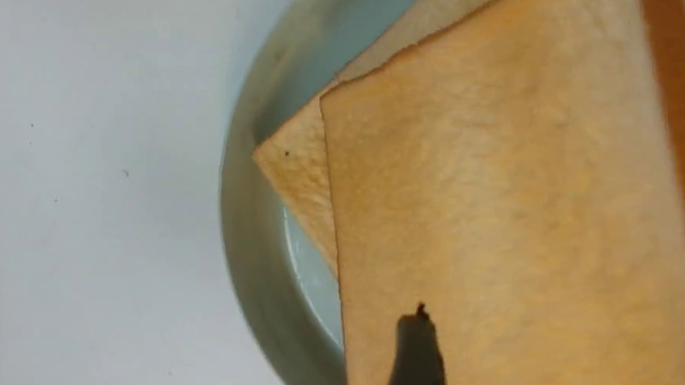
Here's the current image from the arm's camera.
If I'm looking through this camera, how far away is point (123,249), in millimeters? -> about 304 mm
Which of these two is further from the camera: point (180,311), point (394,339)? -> point (180,311)
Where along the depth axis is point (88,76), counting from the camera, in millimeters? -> about 321 mm
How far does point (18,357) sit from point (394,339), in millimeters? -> about 203 mm
